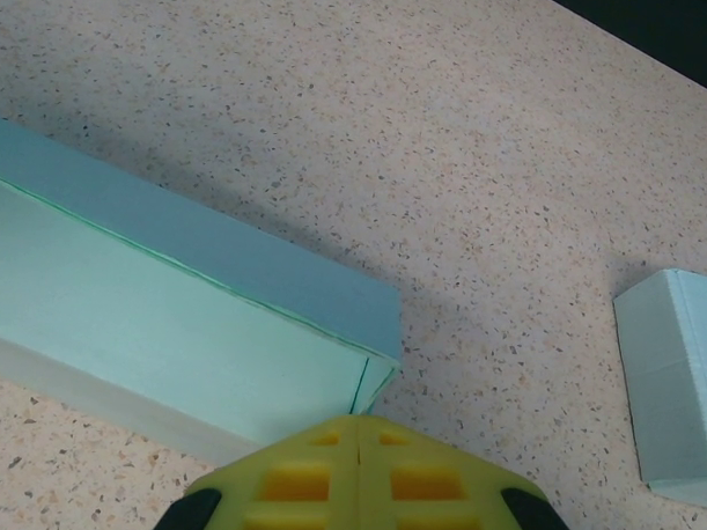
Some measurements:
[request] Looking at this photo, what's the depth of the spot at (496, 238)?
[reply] Around 0.269m.
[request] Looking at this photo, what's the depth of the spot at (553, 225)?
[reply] Around 0.286m.
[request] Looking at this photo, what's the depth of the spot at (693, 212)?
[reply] Around 0.327m.
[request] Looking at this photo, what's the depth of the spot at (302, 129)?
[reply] Around 0.273m.
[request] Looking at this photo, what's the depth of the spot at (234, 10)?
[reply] Around 0.310m.
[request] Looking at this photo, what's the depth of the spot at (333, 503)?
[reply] Around 0.059m.
